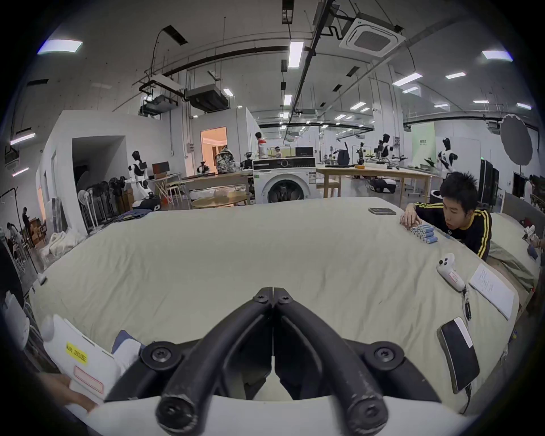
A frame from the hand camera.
The image puts pixel 158,196 at a depth of 3.37 m.
Seen from the camera, pixel 273,140 lies at a depth of 7.54 m.
In this image, the depth of pixel 303,81 is roughly 4.15 m.
Between pixel 181,126 and pixel 165,228, the one closer to the camera is pixel 165,228.
Comparing how far pixel 383,95 and pixel 213,191 are from the camera, the farther is pixel 383,95.
